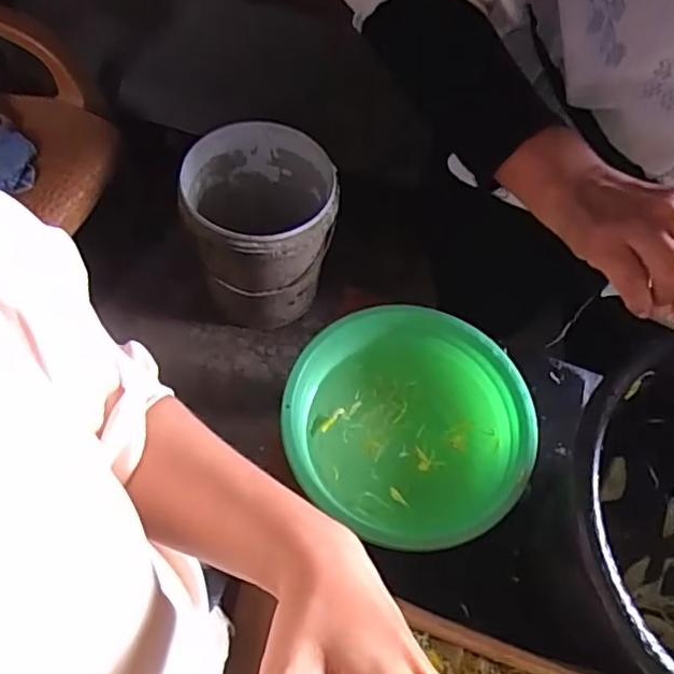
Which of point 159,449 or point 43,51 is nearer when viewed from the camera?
point 159,449

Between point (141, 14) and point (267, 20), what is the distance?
0.271 meters

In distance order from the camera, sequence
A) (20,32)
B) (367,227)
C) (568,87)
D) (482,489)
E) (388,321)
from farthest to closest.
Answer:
(367,227)
(20,32)
(388,321)
(482,489)
(568,87)

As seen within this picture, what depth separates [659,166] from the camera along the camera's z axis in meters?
0.476

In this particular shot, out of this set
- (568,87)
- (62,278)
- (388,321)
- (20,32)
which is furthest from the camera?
(20,32)

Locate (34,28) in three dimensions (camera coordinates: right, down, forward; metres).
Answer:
(-0.586, -0.599, 1.226)

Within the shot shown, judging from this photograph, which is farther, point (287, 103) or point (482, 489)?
point (287, 103)

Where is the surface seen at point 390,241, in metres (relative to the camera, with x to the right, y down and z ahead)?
(0.128, -0.228, 1.497)

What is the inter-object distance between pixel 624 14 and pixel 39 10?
1.234m

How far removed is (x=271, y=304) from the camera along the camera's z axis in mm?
1390

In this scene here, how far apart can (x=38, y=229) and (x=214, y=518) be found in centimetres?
15.7

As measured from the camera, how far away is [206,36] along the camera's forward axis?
1.237 m

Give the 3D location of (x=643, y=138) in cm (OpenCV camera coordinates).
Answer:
(22.9, -14.9, 46.9)

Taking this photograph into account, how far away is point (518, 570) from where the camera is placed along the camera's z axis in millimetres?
607

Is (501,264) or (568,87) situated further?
(501,264)

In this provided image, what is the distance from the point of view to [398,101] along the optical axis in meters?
1.159

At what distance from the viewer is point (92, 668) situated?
0.245 m

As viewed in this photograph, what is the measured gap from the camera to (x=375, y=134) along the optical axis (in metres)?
1.281

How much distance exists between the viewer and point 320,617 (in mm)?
239

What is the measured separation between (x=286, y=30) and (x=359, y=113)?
0.204 m

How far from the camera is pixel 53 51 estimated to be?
49.15 inches

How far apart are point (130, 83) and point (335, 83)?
471mm

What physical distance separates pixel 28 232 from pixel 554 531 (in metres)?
0.534
